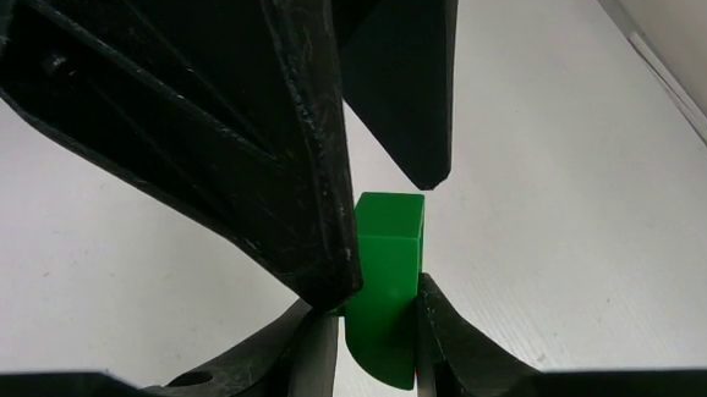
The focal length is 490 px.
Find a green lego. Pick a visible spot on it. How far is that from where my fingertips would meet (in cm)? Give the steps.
Where the fingertips would meet: at (376, 285), depth ≈ 14.9 cm
Green lego: at (389, 219), depth ≈ 12.9 cm
Ahead = object depth - fingertip depth = 12.9 - 14.9 = -2.0 cm
Right of the fingertips ≈ 0.4 cm
Down from the fingertips ≈ -2.0 cm
Total distance = √(ahead² + right² + down²) = √((-2.0)² + 0.4² + (-2.0)²) = 2.9 cm
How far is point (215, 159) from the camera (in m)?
0.095
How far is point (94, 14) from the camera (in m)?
0.077
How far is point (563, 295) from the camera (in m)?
0.351
